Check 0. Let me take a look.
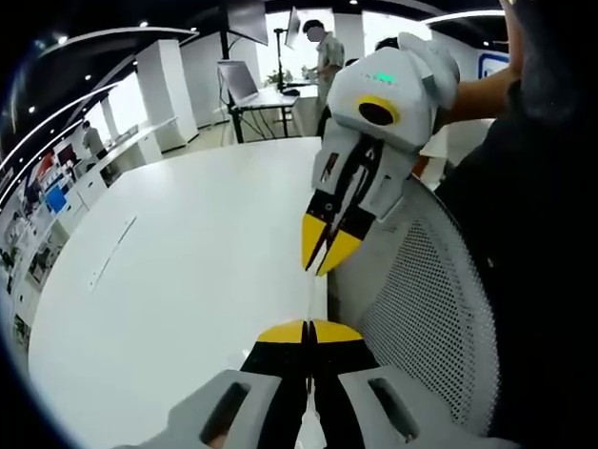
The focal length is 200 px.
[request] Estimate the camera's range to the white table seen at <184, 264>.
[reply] The white table seen at <184, 264> sits about 13.6 inches away.
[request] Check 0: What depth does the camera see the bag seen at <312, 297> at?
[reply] 11.0 inches.
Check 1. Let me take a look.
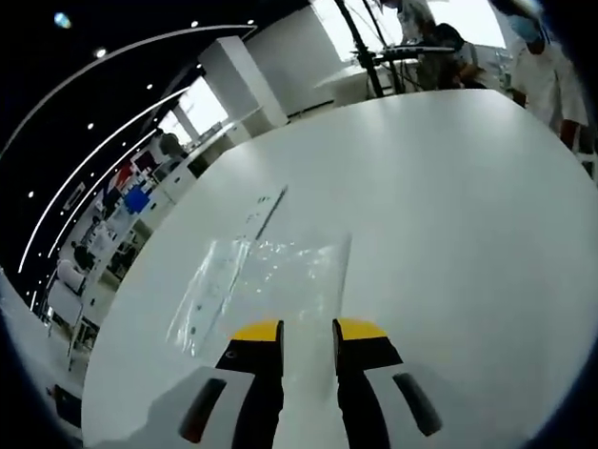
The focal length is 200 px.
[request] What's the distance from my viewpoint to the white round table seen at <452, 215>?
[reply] About 6.3 inches from the camera.
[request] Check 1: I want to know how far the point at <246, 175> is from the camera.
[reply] The point at <246, 175> sits about 19.8 inches away.
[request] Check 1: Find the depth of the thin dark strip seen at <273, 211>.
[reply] The camera is 12.5 inches from the thin dark strip seen at <273, 211>.
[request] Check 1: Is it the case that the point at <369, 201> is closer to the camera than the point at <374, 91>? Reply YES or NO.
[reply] YES
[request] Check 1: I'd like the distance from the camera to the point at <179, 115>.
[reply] 174.2 inches.
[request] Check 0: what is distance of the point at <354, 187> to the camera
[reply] 6.7 inches from the camera.
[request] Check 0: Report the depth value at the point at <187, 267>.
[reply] Close to 13.3 inches.
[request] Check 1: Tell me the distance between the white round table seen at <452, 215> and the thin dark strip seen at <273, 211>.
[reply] Looks like 9.9 inches.
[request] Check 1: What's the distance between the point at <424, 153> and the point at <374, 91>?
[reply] They're about 26.0 inches apart.
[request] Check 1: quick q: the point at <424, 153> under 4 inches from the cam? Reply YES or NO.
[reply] NO
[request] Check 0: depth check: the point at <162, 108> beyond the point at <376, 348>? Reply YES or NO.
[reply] YES
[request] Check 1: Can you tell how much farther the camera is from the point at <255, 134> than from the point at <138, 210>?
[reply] 93.0 inches, approximately.
